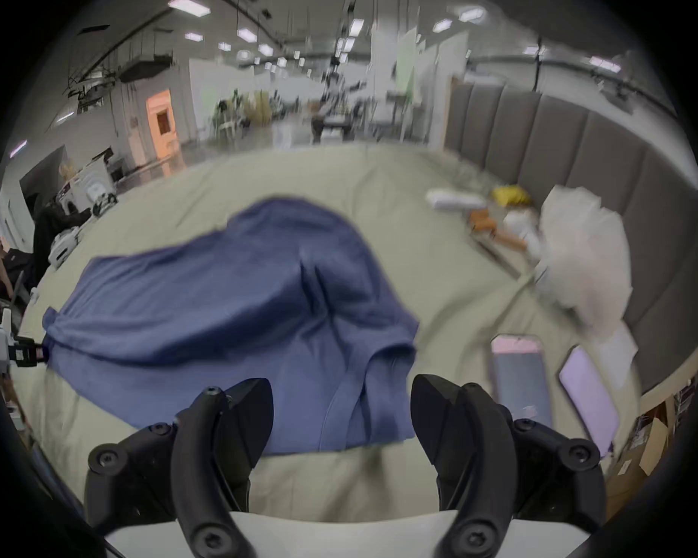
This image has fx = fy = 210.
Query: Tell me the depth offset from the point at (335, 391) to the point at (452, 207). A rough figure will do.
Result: 221 mm
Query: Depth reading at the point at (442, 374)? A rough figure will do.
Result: 169 mm
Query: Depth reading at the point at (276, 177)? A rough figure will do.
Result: 465 mm
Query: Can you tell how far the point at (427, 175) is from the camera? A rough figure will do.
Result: 484 mm
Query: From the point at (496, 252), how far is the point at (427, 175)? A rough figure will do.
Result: 294 mm
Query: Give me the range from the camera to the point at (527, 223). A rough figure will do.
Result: 313 mm
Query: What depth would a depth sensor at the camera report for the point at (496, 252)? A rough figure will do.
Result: 293 mm
